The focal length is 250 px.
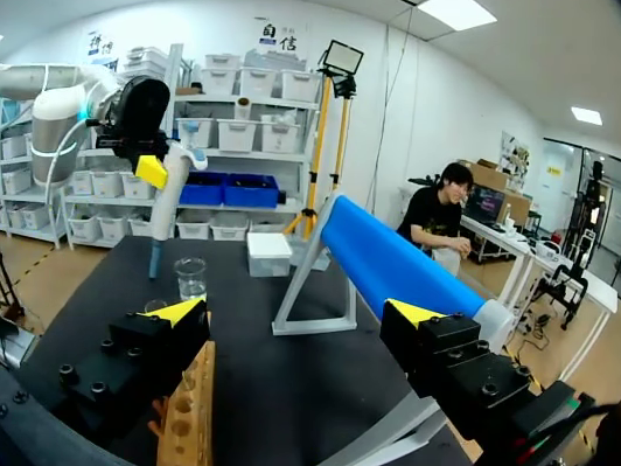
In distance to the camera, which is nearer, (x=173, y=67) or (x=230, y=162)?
(x=173, y=67)

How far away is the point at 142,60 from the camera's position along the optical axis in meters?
1.20

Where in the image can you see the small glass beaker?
[192,277]

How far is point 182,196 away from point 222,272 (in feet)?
4.49

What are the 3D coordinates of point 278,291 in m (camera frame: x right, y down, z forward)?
(-0.073, 0.136, 0.559)

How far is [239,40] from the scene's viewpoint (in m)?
1.74

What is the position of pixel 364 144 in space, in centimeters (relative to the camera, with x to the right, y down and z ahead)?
(58.3, -92.8, 244.6)

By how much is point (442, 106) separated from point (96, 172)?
3.79 metres

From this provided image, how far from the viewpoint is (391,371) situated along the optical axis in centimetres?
36.2

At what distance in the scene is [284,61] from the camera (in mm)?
1914

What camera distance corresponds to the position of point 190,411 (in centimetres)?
18.1

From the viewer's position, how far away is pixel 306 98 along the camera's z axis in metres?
1.67

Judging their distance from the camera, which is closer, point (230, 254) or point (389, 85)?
point (230, 254)

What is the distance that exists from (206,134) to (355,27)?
1.94 m

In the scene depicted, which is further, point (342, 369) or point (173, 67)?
point (173, 67)

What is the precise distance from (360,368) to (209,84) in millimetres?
1974

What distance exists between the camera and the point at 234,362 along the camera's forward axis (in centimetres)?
35.0

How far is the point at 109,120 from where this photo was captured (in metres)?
0.23
